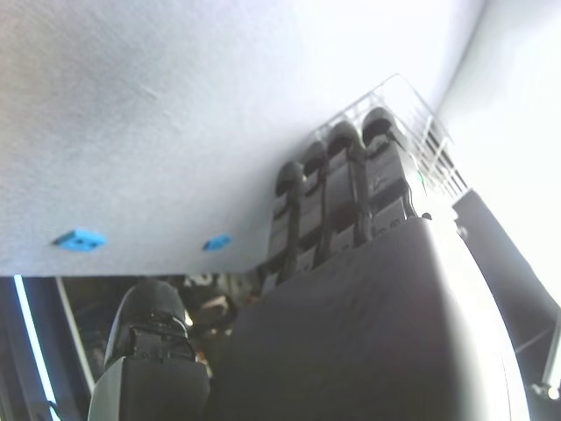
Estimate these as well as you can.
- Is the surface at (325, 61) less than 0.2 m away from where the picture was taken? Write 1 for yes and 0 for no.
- 0
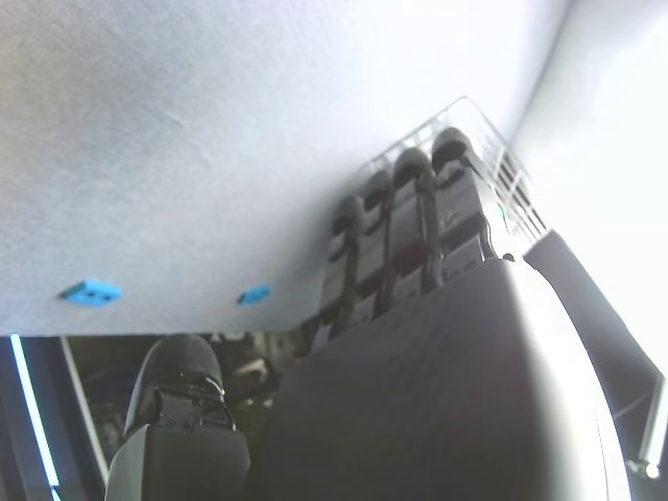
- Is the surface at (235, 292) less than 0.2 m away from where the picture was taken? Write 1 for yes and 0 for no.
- 0
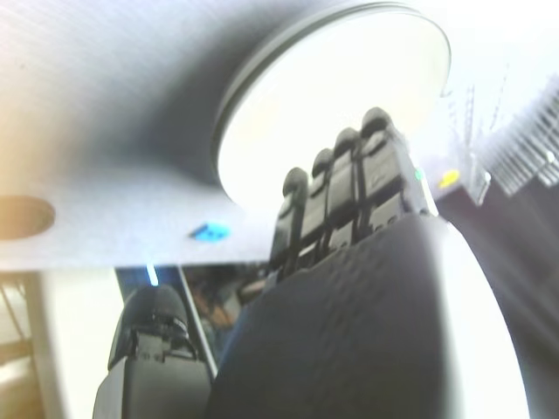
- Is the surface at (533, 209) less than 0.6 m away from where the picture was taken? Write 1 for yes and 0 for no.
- 0
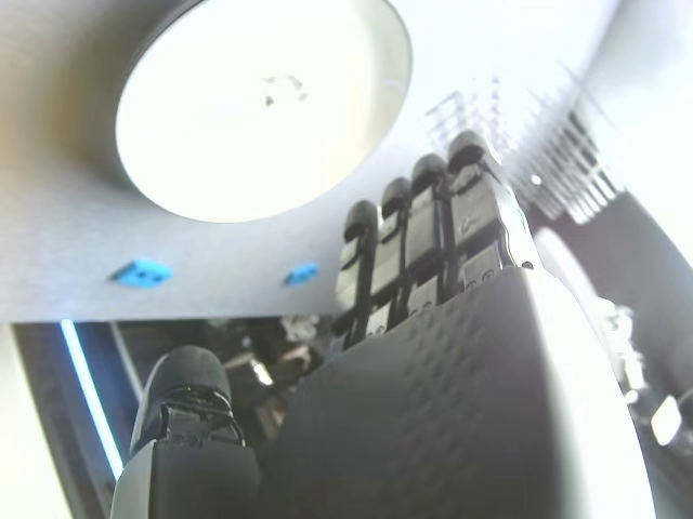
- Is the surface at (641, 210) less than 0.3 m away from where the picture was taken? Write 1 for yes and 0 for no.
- 0
